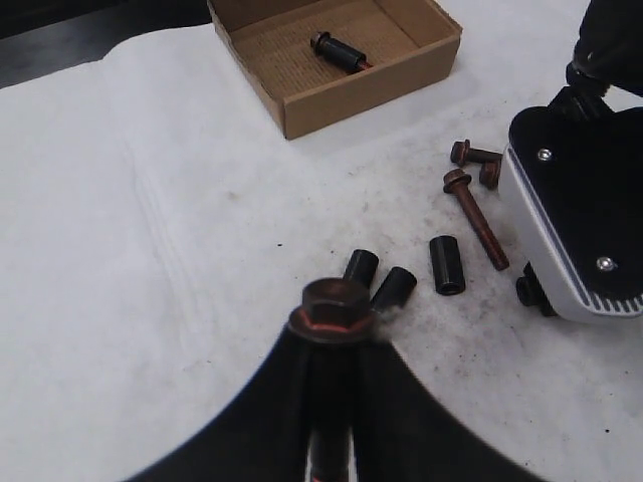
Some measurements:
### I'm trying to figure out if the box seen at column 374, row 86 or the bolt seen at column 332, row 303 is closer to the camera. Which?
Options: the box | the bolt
the bolt

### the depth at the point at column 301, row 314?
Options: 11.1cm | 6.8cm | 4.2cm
11.1cm

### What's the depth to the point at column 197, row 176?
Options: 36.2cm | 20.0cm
36.2cm

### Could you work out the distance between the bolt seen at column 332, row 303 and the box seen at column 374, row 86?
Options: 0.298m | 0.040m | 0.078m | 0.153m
0.298m

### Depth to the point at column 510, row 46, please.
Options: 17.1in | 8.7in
17.1in

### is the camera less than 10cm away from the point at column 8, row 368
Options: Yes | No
No

